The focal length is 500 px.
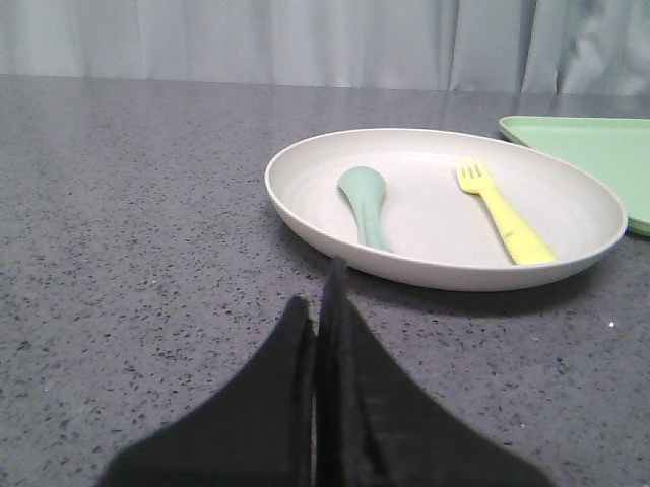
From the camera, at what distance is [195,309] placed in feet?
0.80

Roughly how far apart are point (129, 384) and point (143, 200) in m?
0.18

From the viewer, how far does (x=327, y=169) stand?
1.292 feet

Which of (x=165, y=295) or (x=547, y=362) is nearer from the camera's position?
(x=547, y=362)

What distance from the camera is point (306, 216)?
329 mm

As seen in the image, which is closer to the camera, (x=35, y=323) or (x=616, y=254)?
(x=35, y=323)

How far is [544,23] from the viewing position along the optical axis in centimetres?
71.1

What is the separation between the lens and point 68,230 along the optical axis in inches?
12.18

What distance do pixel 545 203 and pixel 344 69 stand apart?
1.471 feet

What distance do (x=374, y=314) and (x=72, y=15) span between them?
2.118 feet

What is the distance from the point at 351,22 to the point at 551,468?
64.4 cm

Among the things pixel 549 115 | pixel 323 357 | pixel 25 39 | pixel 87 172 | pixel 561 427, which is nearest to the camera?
pixel 323 357

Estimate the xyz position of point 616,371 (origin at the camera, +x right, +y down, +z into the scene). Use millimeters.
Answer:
(125, 65, 216)

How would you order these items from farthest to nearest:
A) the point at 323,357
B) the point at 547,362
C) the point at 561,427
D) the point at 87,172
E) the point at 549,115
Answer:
the point at 549,115, the point at 87,172, the point at 547,362, the point at 561,427, the point at 323,357

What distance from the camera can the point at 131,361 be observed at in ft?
0.69

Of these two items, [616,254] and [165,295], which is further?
[616,254]

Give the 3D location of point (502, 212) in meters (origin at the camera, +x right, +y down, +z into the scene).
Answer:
(0.115, -0.005, 0.326)

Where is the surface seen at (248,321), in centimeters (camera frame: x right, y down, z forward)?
(-3.7, 4.8, 23.6)

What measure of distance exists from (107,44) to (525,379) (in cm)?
68.9

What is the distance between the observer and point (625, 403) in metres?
0.20

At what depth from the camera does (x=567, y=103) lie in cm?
69.3

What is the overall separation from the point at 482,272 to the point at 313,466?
0.14 metres

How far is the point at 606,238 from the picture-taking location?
27.8 cm
